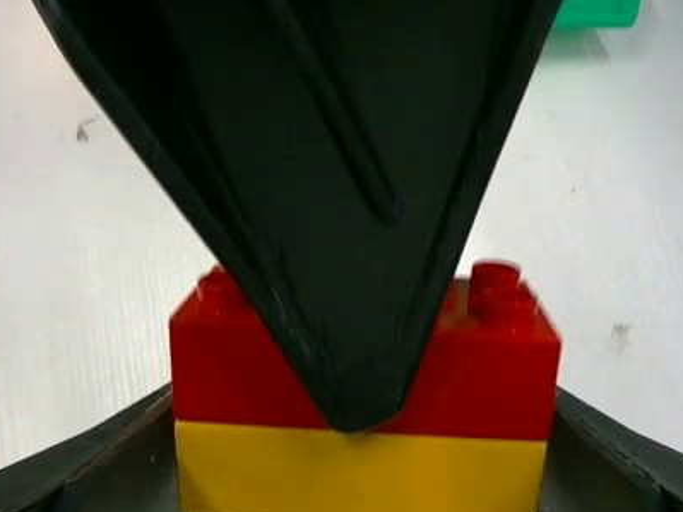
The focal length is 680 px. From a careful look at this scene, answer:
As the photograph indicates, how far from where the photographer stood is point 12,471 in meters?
0.092

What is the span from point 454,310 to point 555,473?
3.5cm

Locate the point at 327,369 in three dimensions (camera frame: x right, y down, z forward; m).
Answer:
(-0.002, 0.017, 0.103)

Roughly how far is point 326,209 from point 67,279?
1.081 feet

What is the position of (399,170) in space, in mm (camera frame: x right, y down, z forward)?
(8, -11, 90)

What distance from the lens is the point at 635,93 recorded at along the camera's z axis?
1.634ft

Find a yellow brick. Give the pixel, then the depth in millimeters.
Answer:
[356, 476], 117 millimeters

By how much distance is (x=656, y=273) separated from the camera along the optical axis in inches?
17.06

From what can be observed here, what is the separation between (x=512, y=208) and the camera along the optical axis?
0.441 m

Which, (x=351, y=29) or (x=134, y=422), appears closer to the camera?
(x=351, y=29)

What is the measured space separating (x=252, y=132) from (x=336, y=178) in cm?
1.2

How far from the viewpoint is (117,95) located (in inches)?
3.11

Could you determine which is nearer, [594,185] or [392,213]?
[392,213]

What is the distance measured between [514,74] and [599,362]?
35.6cm

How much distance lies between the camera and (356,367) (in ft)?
0.338

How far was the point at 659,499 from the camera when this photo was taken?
78 mm

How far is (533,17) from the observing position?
0.080 meters

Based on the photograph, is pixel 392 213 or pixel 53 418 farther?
pixel 53 418
